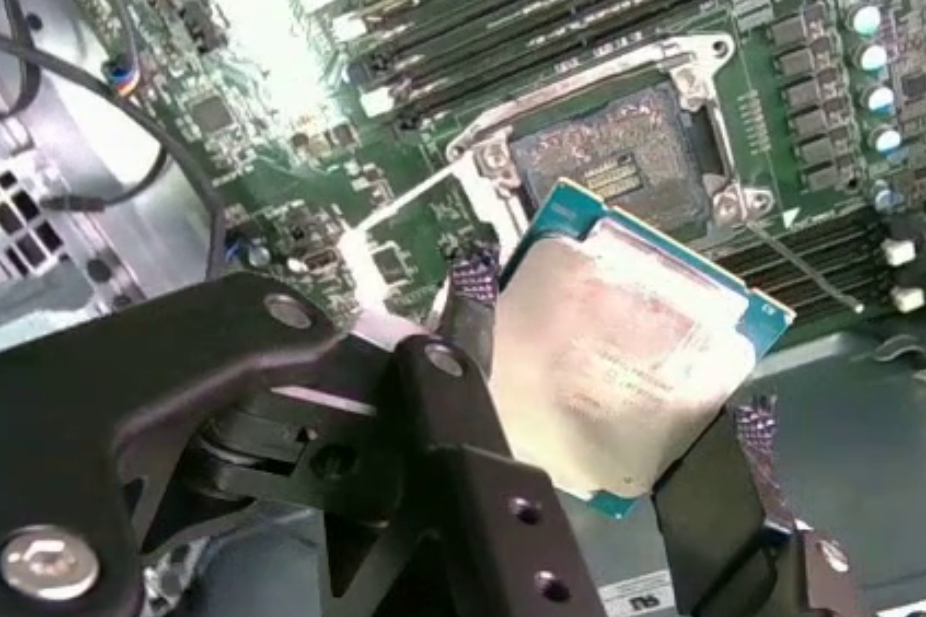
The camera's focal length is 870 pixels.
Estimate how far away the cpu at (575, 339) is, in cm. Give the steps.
Real size ≈ 4.1 cm
Edge pixels: (500, 295), (709, 419)
Size in the image = √((709 - 500)² + (419 - 295)²) = 243 px
Distance = focal length × real size / size in the image = 870 × 4.1 / 243 = 14.7 cm
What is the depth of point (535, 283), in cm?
13.5
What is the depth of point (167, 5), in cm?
28.0
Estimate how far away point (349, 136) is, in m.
0.303
